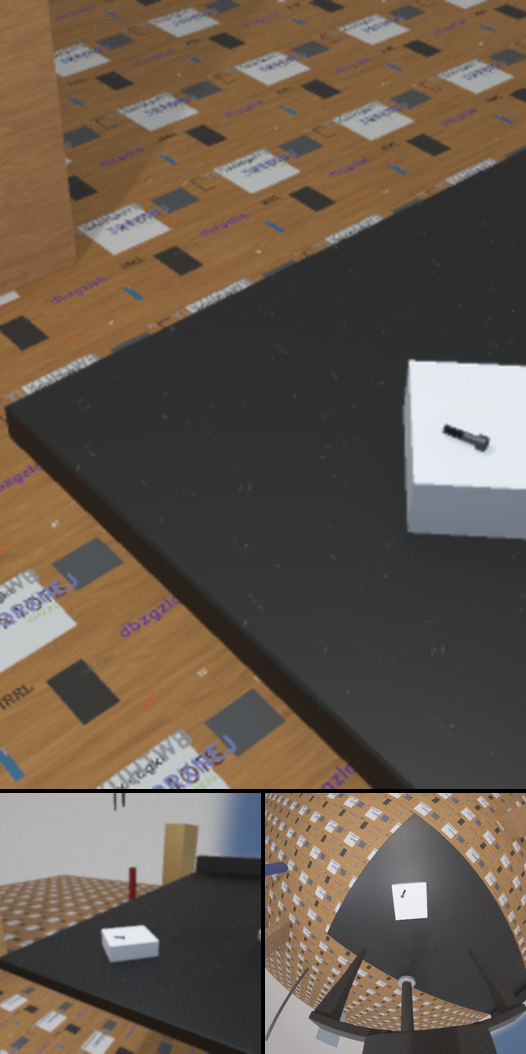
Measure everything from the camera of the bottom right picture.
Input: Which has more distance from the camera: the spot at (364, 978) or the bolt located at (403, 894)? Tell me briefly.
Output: The spot at (364, 978).
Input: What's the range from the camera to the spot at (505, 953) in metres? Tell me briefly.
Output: Around 0.487m.
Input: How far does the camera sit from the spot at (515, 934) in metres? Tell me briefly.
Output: Somewhere near 1.175m.
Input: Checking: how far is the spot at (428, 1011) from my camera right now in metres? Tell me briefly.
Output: Close to 2.025m.
